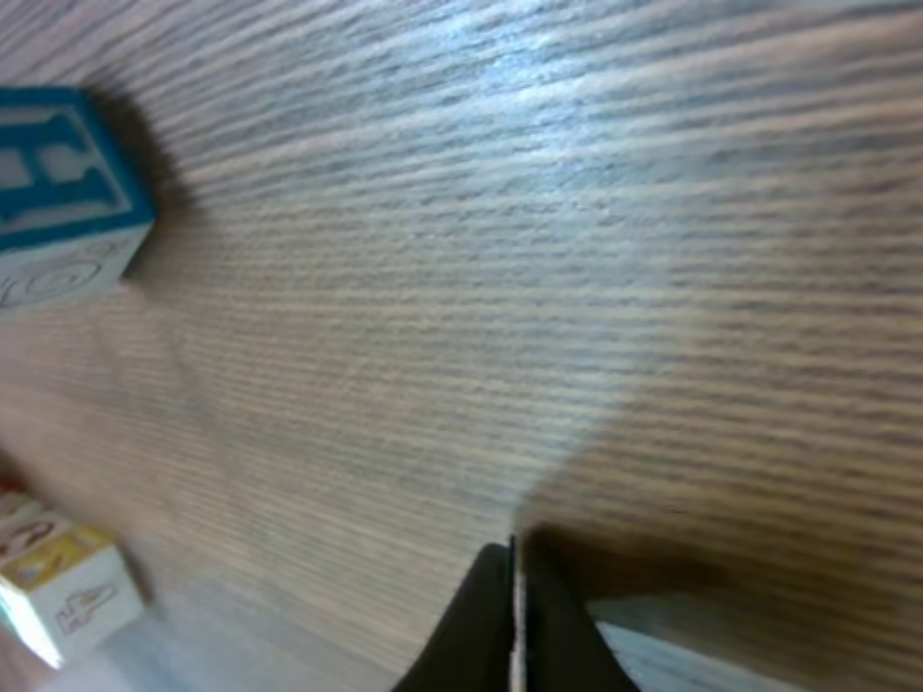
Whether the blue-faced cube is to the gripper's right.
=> no
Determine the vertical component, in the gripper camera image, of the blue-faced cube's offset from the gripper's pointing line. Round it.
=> I'd say 5 cm up.
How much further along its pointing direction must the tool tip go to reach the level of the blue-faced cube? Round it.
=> Around 3 cm to go.
